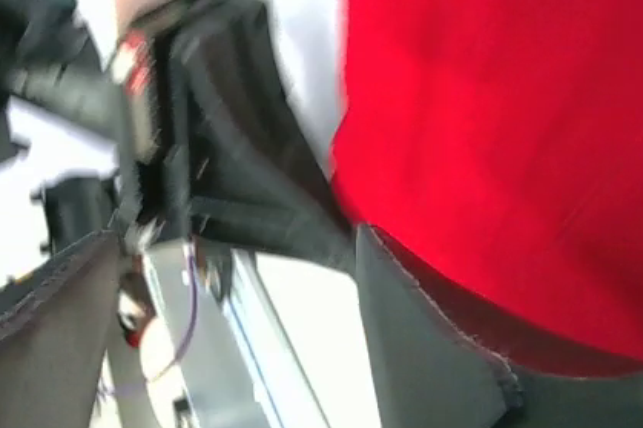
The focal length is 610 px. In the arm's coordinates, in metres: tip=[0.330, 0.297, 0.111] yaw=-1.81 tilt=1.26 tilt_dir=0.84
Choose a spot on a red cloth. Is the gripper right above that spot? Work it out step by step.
Red cloth: at (542, 134)
Where the gripper would land: (488, 189)
Gap right in the image ≈ 0.015 m
Gap up in the image ≈ 0.021 m
Image right, in the arm's axes = (cos(yaw), sin(yaw)) = (cos(-1.81), sin(-1.81)) = (-0.237, -0.972)
Image up, in the arm's axes = (-sin(yaw), cos(yaw)) = (0.972, -0.237)
Move = gap right × image right + gap up × image up = 0.015 × (-0.237, -0.972) + 0.021 × (0.972, -0.237) = (0.017, -0.020) m
Goal = tip + move = (0.330, 0.297) + (0.017, -0.020) = (0.347, 0.277) m
Length of the move = √(0.017² + (-0.020)²) = 0.026 m
Lined up (within 0.02 m)? 0.026 ≥ 0.02, so no
